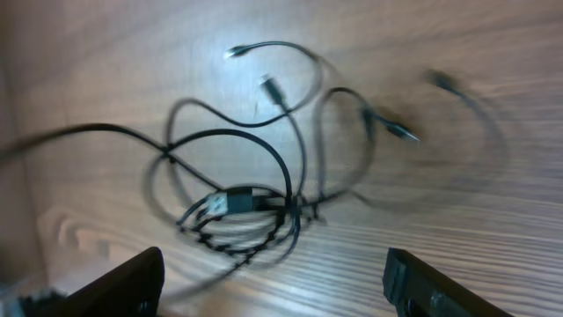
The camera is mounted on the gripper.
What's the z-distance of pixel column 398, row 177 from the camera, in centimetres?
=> It's 28.0 cm away.
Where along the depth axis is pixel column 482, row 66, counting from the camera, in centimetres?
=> Close to 23.4 cm.
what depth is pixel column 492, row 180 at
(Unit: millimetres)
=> Approximately 242 mm.
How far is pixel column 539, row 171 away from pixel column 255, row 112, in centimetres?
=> It comes to 27.6 cm.
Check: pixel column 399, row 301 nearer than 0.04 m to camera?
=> No.
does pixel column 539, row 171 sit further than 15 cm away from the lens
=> Yes.
